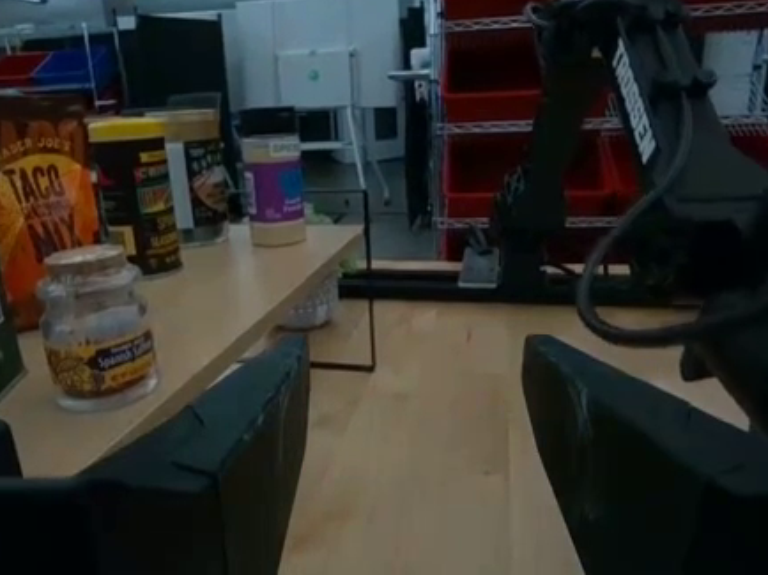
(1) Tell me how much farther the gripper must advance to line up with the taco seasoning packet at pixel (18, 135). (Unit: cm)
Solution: Approximately 18.3 cm
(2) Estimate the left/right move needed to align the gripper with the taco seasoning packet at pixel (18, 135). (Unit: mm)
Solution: 179 mm to the left
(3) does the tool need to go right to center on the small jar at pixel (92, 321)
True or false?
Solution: False
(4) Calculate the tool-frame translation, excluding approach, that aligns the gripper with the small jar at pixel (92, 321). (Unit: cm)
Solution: 11.2 cm to the left, 3.8 cm down
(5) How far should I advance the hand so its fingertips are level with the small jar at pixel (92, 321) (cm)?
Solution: Approximately 9.5 cm
